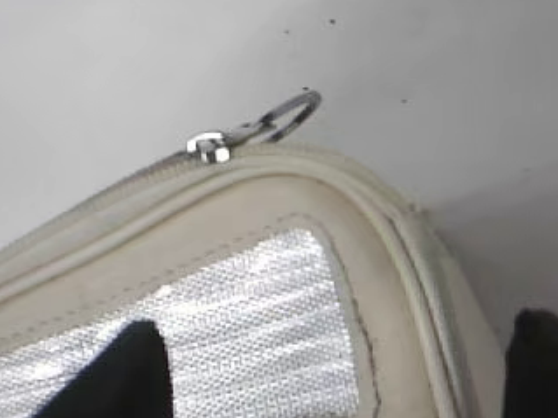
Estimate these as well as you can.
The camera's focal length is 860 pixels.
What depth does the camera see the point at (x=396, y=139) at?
From where the picture was taken, the point at (x=396, y=139) is about 31.5cm away.
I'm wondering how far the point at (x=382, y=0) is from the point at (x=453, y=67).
The point at (x=382, y=0) lies at a distance from the point at (x=453, y=67) of about 3.9cm.
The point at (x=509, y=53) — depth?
The depth at the point at (x=509, y=53) is 30.3cm.
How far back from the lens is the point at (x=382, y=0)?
The range from the camera to the point at (x=382, y=0) is 32.3cm.
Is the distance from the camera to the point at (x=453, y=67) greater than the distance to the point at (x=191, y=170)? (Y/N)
Y
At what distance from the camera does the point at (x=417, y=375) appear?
The point at (x=417, y=375) has a depth from the camera of 16.4cm.
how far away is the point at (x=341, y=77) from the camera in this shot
In this image, the depth of the point at (x=341, y=77) is roughly 32.5cm.
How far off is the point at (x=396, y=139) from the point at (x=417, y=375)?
The point at (x=417, y=375) and the point at (x=396, y=139) sit about 16.2cm from each other.
